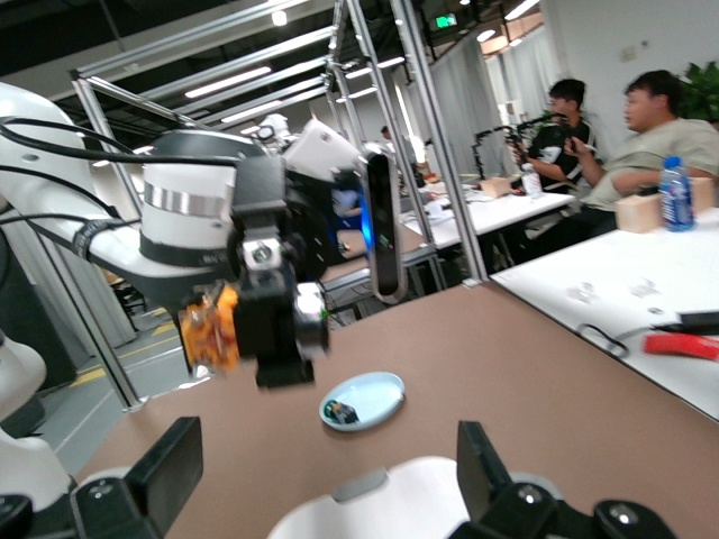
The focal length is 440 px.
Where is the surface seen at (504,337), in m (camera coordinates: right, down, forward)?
(0.331, 0.153, 1.006)

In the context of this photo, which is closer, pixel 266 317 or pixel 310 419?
pixel 266 317

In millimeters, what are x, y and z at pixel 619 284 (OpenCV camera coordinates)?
(638, 33, 1070)

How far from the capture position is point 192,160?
14.27 inches

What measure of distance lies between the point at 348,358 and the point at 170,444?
1056 millimetres

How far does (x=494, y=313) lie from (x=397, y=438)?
490 mm

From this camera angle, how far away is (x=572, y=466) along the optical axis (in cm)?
60.2

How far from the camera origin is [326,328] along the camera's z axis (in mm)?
260

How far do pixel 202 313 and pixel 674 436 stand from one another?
655mm

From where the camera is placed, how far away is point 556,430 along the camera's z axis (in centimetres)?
67.5

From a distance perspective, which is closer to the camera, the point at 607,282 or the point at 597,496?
the point at 597,496

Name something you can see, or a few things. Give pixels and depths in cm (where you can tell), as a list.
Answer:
- switch (214, 328): 25.8 cm
- box (393, 511)

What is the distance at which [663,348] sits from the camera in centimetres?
77.5

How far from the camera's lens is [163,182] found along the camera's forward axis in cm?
37.8

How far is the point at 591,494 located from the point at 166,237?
1.933 ft

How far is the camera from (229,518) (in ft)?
2.392

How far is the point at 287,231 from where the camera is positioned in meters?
0.296

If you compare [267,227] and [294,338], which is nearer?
[294,338]
